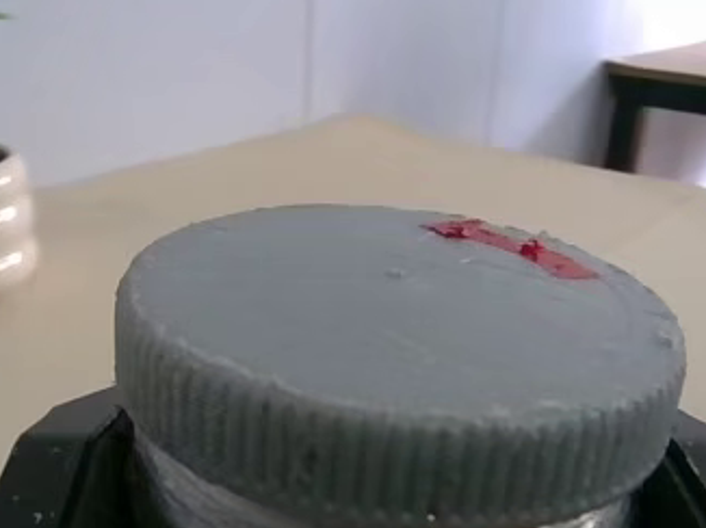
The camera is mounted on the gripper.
What's the range from the camera to the grey lid at pixel (399, 358)? No need to be exact. Don't use digits.
Sixty-six millimetres
i need the depth for pixel (644, 332)
No need to be exact. Don't use digits.
Seventy-five millimetres
camera to pixel (596, 431) distance pls
No need to be exact. Don't use digits.
Sixty-two millimetres
How far is pixel (401, 267) from where the picture was taken? No need to be exact. Don't use digits.
Eighty-four millimetres
depth from camera for pixel (583, 375)
No need to be exact. Don't use digits.
Sixty-seven millimetres
What distance is pixel (613, 340) from the camera at? No need to be exact. Don't use digits.
Seventy-three millimetres
What's the distance to pixel (629, 500) from the camera position? No need to be exact. Don't use digits.
Seventy-two millimetres
